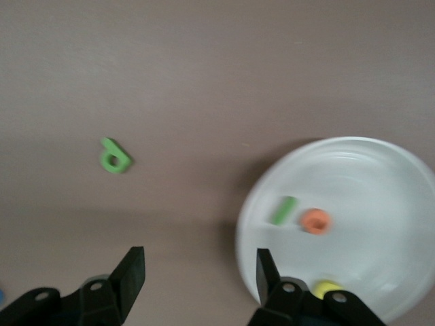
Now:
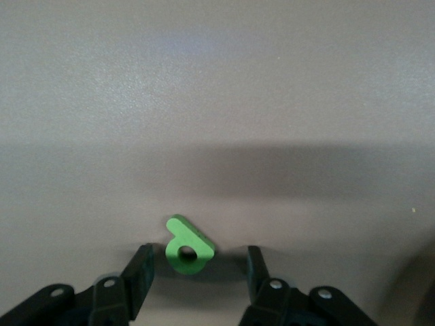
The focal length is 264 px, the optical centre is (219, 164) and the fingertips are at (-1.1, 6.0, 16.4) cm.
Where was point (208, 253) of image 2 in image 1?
[125, 160]
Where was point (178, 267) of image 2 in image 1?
[106, 166]
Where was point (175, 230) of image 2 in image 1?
[107, 145]
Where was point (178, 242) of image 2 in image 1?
[108, 153]
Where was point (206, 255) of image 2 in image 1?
[124, 161]
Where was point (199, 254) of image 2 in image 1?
[120, 160]
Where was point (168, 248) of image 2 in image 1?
[102, 155]
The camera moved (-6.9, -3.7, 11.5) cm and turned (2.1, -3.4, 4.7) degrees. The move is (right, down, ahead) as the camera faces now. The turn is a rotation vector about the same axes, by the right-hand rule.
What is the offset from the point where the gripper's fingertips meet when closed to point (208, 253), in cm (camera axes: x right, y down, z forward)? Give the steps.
Match in image 1: (125, 160)
Lens distortion: small
Without the rotation = (125, 160) rotated by (-2.1, 3.4, -4.7) degrees = (143, 177)
Shift in y = 177 - 253 = -76 px
Pixels from centre = 177 - 164 = 13 px
Depth = (focal length * move down - pixels from centre * move ahead) / shift = (264 * (-3.7) - 13 * 11.5) / (-76) = (-976.8 - 149.5) / (-76) = -1126.3 / (-76) = 14.8 cm
Right of the camera = (x - centre x) * depth / focal length = (208 - 219) * 14.8 / 264 = -0.6 cm
Down from the camera = (y - centre y) * depth / focal length = (253 - 164) * 14.8 / 264 = 5.0 cm
From the fingertips = (right, down, depth) - fingertips = (-0.6, 5.0, 14.8) - (-1.1, 6.0, 16.4) = (0.5, -1.0, -1.6) cm
Would the fingertips close on that exact spot? maybe
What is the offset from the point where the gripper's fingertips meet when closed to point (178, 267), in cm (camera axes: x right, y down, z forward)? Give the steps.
Match in image 1: (106, 166)
Lens distortion: small
Without the rotation = (106, 166) rotated by (-2.1, 3.4, -4.7) degrees = (125, 184)
Shift in y = 184 - 267 = -83 px
Pixels from centre = 184 - 164 = 20 px
Depth = (focal length * move down - pixels from centre * move ahead) / shift = (264 * (-3.7) - 20 * 11.5) / (-83) = (-976.8 - 230) / (-83) = -1206.8 / (-83) = 14.5 cm
Right of the camera = (x - centre x) * depth / focal length = (178 - 219) * 14.5 / 264 = -2.3 cm
Down from the camera = (y - centre y) * depth / focal length = (267 - 164) * 14.5 / 264 = 5.7 cm
From the fingertips = (right, down, depth) - fingertips = (-2.3, 5.7, 14.5) - (-1.1, 6.0, 16.4) = (-1.2, -0.3, -1.9) cm
Would the fingertips close on that exact spot? yes
